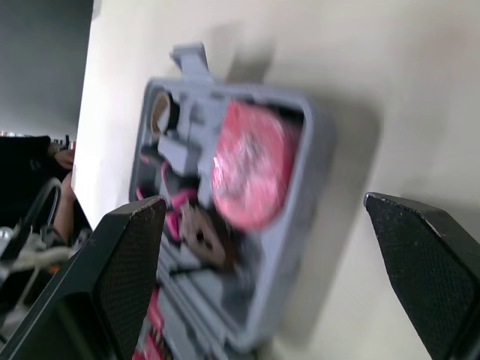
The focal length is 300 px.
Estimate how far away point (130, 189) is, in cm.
28.0
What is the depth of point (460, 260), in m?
0.060
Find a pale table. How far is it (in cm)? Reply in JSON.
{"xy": [374, 75], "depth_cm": 10.1}
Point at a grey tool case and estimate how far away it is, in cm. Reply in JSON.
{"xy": [319, 180], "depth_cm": 11.6}
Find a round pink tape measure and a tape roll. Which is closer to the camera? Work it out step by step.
Round pink tape measure: at (250, 169), depth: about 13.1 cm
Tape roll: at (160, 115), depth: about 25.4 cm
Comparison: 13.1 < 25.4
Closer: round pink tape measure
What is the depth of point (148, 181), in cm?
27.1
